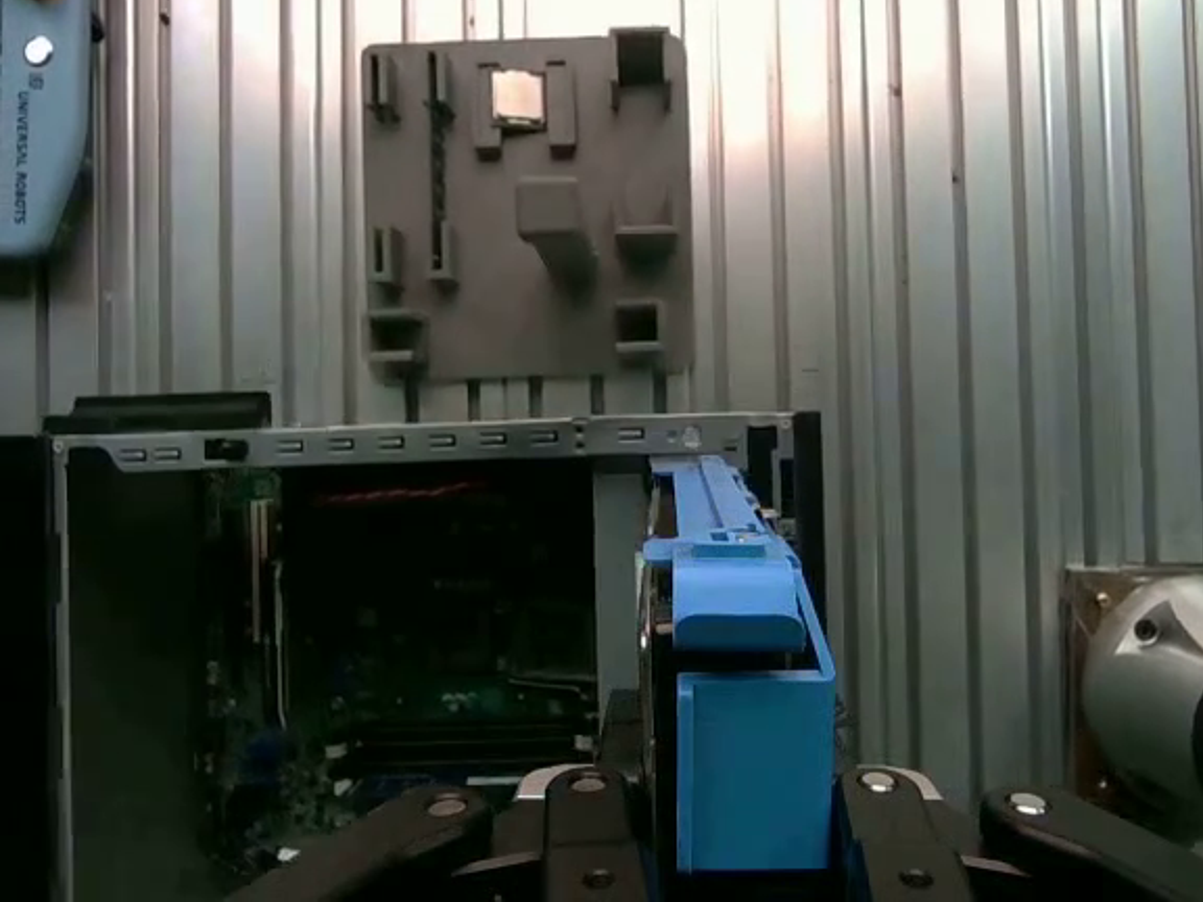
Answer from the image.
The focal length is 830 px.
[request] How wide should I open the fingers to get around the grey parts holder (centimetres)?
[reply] 21
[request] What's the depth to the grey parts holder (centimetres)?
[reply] 53
